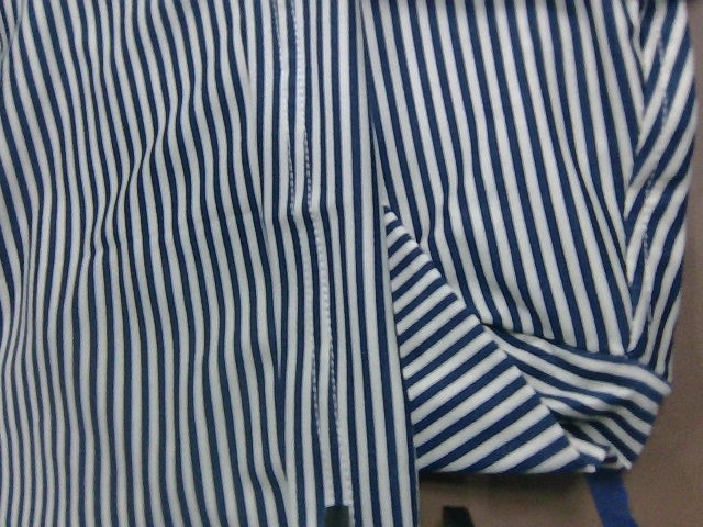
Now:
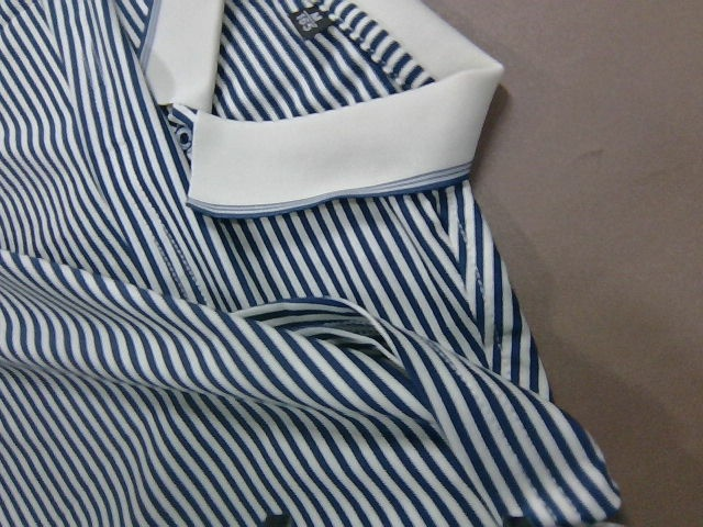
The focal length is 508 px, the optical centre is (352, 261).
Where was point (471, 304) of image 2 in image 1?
[643, 132]
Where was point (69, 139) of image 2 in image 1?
out of view
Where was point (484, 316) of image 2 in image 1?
[651, 151]
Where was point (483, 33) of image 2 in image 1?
out of view
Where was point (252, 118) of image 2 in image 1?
out of view
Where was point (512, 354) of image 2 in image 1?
[658, 204]
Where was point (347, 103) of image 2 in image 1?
out of view
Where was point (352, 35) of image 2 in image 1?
out of view
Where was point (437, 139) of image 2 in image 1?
out of view
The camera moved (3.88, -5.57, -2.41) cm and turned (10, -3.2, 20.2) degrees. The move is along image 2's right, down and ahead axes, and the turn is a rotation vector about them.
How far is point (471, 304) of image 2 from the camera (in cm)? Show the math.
Match in image 1: (643, 132)
Lens distortion: small
Without the rotation = (643, 132) rotated by (-10, 3.2, -20.2) degrees = (620, 124)
Shift in y = 124 - 304 = -180 px
Pixels from centre = 124 - 261 = -137 px
Depth = (focal length × move down - pixels from centre × move ahead) / shift = (508 × (-5.57) - (-137) × (-2.41)) / (-180) = (-2829.56 - 330.17) / (-180) = -3159.73 / (-180) = 17.6 cm
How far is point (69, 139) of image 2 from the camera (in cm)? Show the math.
Match in image 1: out of view, so can't triangulate
Estimated depth ≈ 24.9 cm
